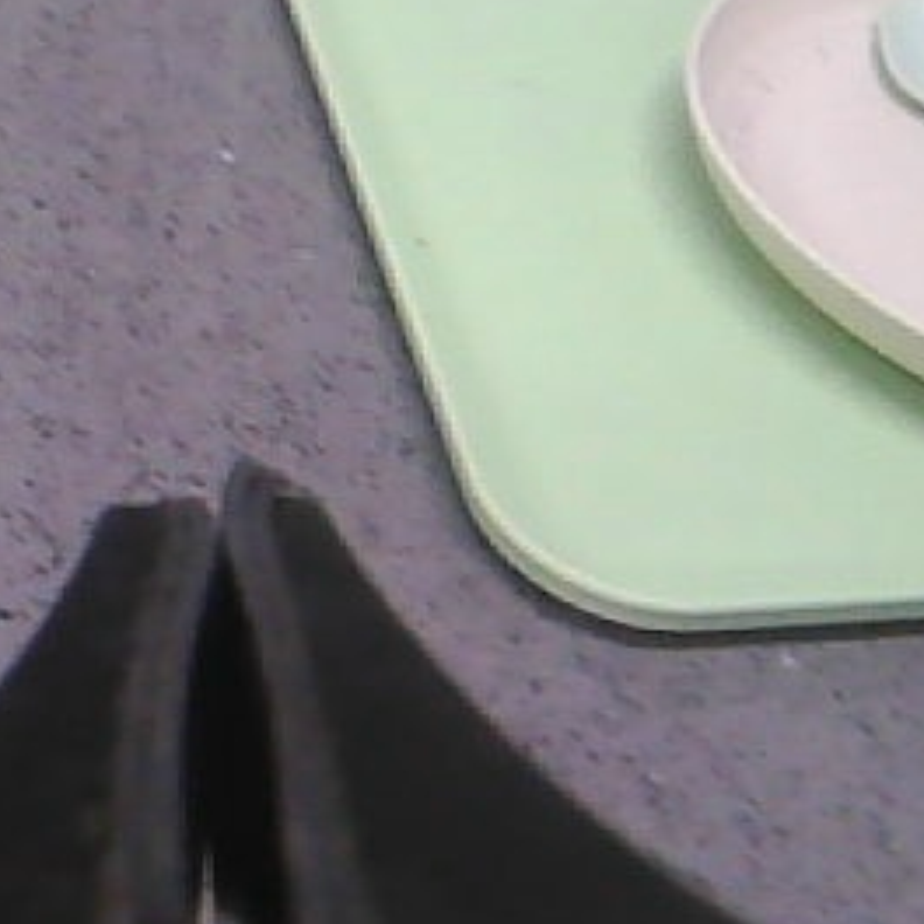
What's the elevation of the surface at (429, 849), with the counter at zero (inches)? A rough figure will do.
It's 7 inches up.

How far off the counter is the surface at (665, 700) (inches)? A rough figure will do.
It's 0 inches up.

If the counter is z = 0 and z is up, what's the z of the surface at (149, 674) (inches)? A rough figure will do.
Its height is 7 inches.

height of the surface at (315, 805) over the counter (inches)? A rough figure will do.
Its height is 7 inches.

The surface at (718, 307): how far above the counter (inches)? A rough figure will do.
It's 0 inches up.

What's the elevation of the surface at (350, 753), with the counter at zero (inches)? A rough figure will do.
It's 7 inches up.

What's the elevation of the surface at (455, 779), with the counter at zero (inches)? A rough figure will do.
It's 7 inches up.

